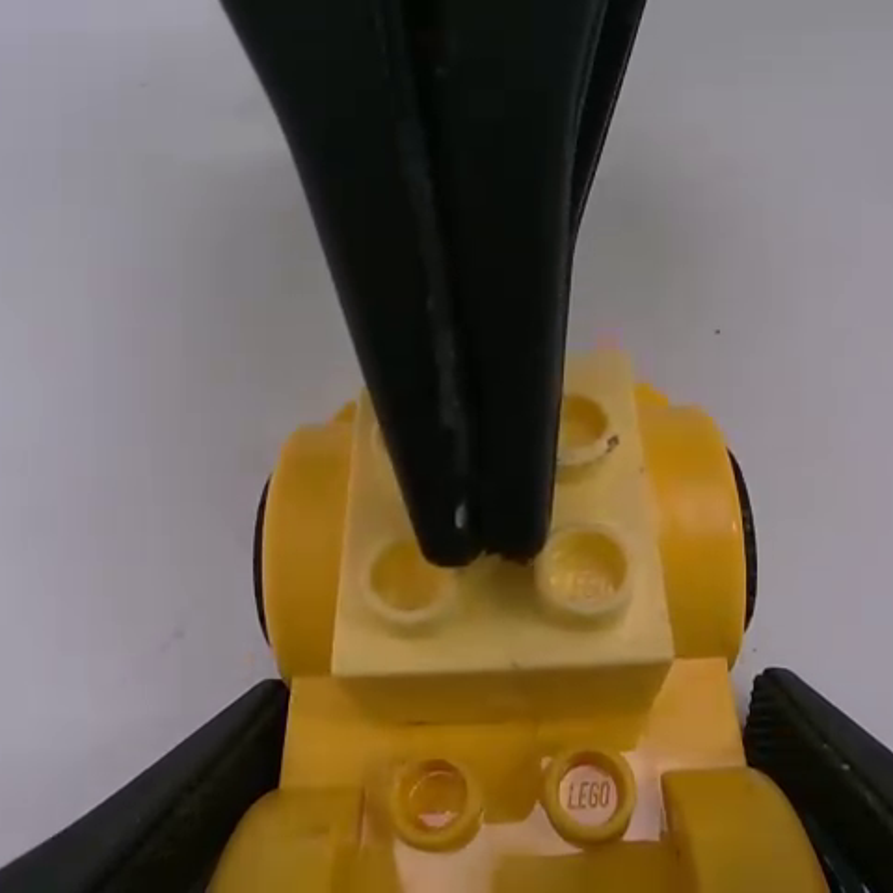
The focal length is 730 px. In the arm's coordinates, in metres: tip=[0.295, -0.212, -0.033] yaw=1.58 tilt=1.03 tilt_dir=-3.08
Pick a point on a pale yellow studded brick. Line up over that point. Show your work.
Pale yellow studded brick: pixel (503, 626)
Going straight down, the gripper lands at: (523, 717)
Offset right in the picture ≈ 0.001 m
Offset up in the picture ≈ 0.001 m
Picture right, in the arm's axes = (cos(yaw), sin(yaw)) = (cos(1.58), sin(1.58)) = (-0.009, 1.000)
Picture up, in the arm's axes = (-sin(yaw), cos(yaw)) = (-1.000, -0.009)
Move = offset right × picture right + offset up × picture up = 0.001 × (-0.009, 1.000) + 0.001 × (-1.000, -0.009) = (-0.001, 0.001) m
New position = tip + move = (0.295, -0.212) + (-0.001, 0.001) = (0.294, -0.211) m
Length of the move = √((-0.001)² + 0.001²) = 0.001 m
Lined up before the move (within 0.02 m)? 0.001 < 0.02, so yes
